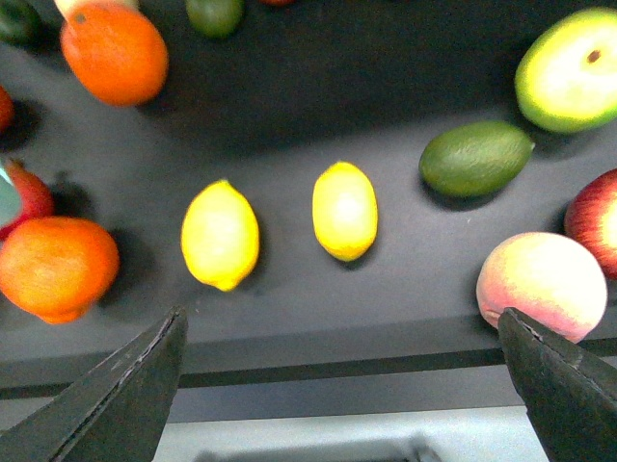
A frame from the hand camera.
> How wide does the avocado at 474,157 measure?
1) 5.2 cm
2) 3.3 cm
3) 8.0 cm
1) 5.2 cm
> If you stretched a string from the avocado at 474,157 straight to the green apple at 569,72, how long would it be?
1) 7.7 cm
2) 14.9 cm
1) 7.7 cm
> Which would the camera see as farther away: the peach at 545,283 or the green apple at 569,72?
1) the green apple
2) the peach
1) the green apple
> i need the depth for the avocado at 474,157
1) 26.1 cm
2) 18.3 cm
1) 26.1 cm
